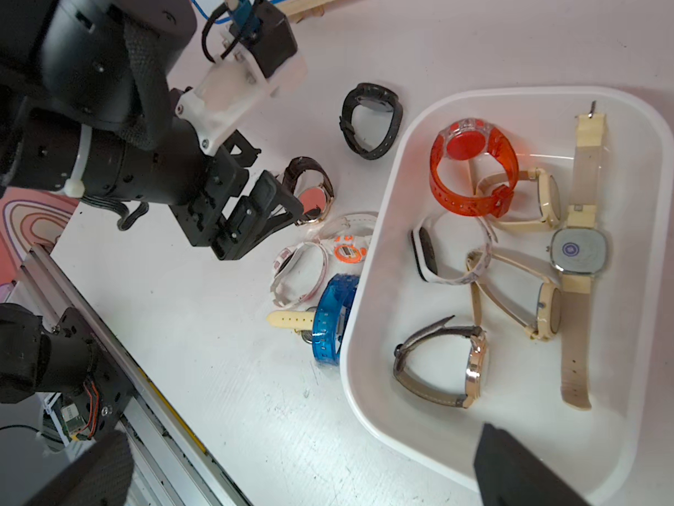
depth to the surface at column 124, row 67 - 6.1 inches
distance from camera to the surface at column 339, row 142 - 16.5 inches
Euclidean the surface at column 552, row 205–the surface at column 672, row 54 - 6.1 inches
sensor-to-surface at column 505, row 121 distance - 11.9 inches
the surface at column 173, row 393 observed depth - 16.1 inches
farther item, the surface at column 221, row 330 vs the surface at column 672, row 54 - the surface at column 221, row 330
